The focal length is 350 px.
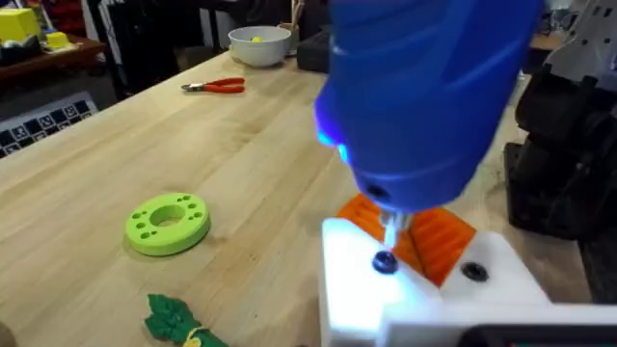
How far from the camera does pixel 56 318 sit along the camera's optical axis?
1.033 ft

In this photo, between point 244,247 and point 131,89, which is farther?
point 131,89

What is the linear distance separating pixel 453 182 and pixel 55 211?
1.602 feet

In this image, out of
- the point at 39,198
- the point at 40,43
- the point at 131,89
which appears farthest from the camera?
the point at 131,89

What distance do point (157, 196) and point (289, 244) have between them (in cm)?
19.4

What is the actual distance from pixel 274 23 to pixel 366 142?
5.377ft

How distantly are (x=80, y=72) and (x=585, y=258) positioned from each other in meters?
4.005

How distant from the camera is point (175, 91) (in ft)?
2.457

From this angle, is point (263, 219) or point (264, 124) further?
point (264, 124)

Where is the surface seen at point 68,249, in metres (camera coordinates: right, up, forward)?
(-0.258, -0.078, 0.383)

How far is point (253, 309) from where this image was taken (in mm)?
323

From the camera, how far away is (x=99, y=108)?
8.742 ft

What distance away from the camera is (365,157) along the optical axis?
0.295 ft

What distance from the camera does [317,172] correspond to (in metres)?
0.503

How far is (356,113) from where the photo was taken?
81mm

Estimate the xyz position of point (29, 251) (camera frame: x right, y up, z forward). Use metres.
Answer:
(-0.299, -0.080, 0.380)

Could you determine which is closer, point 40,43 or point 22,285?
point 22,285

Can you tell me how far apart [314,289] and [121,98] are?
271.5 centimetres

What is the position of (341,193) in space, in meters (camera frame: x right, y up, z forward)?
(0.048, -0.021, 0.464)

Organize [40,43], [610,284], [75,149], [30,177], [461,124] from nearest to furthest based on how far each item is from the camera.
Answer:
[461,124], [610,284], [30,177], [75,149], [40,43]

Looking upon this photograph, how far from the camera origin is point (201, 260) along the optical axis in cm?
36.9

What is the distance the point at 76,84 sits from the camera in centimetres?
308.8

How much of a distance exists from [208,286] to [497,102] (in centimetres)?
32.3
